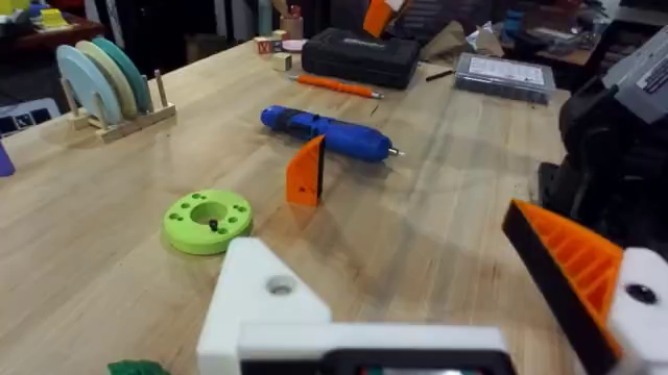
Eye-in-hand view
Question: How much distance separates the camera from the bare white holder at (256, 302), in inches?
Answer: 4.8in

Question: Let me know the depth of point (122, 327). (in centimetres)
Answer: 30.9cm

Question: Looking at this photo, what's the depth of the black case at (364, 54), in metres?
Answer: 0.770m

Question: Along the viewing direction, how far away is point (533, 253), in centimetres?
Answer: 19.0cm

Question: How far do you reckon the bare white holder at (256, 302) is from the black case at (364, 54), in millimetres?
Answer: 726mm

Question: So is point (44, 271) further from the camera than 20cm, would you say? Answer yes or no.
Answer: yes

